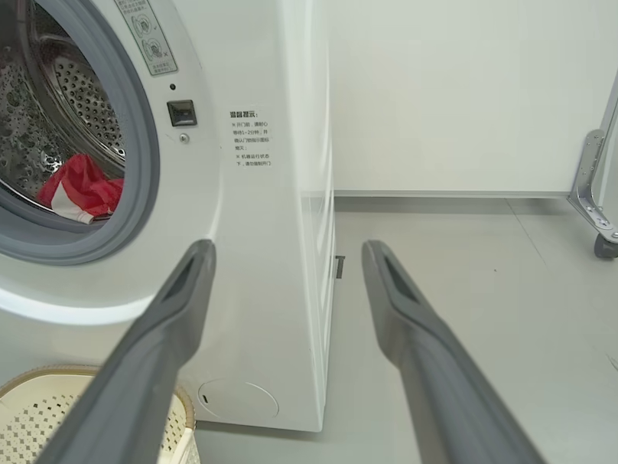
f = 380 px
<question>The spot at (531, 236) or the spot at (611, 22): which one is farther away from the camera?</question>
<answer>the spot at (531, 236)</answer>
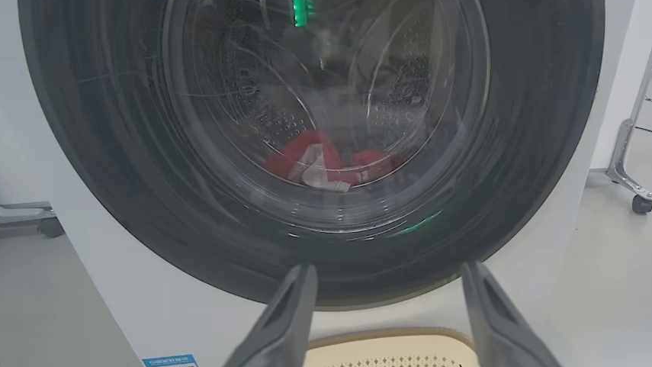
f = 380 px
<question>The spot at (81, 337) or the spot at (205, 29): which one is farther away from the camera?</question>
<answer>the spot at (81, 337)</answer>
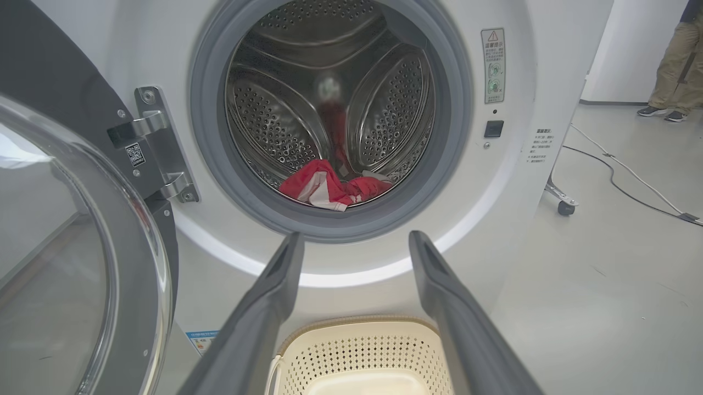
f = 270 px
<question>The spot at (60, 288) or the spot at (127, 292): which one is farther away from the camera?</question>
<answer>the spot at (127, 292)</answer>
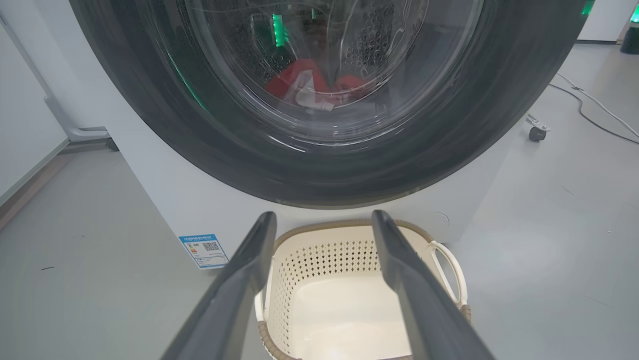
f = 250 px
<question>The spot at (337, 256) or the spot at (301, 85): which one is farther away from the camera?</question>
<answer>the spot at (337, 256)</answer>
